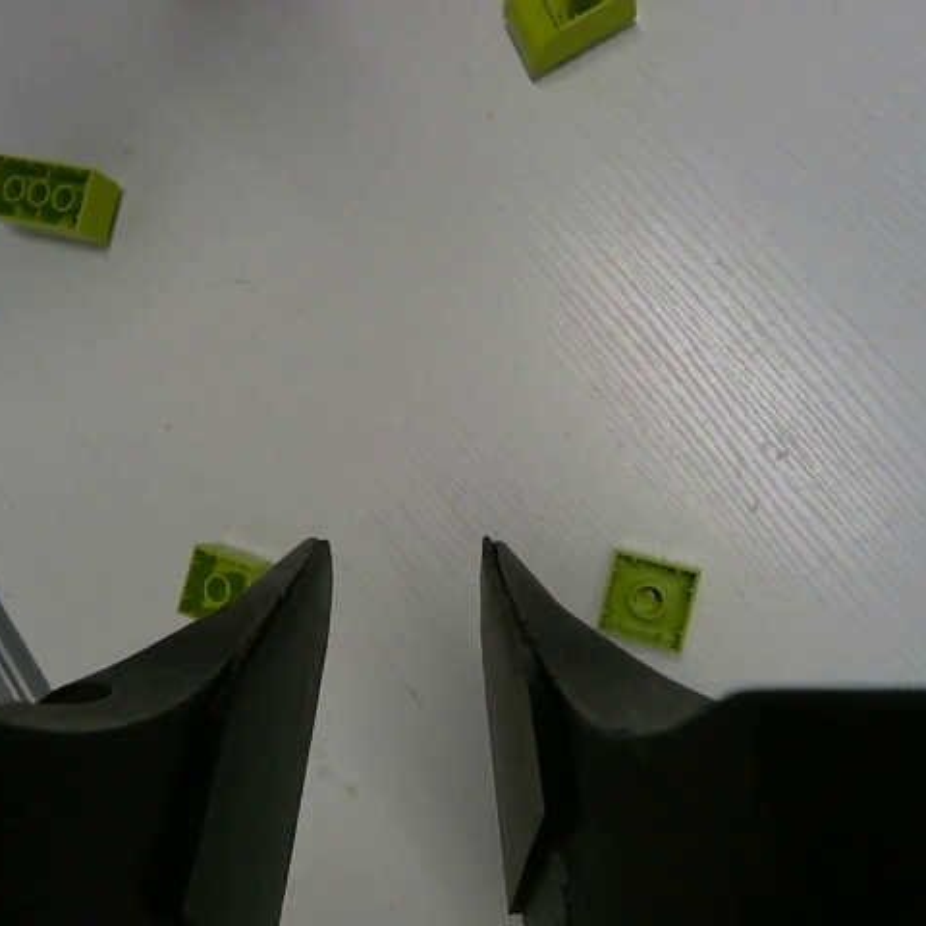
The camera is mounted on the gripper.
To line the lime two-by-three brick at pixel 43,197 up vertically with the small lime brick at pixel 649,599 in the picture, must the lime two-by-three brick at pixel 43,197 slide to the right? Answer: yes
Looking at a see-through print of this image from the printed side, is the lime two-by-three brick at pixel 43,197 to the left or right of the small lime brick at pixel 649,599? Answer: left
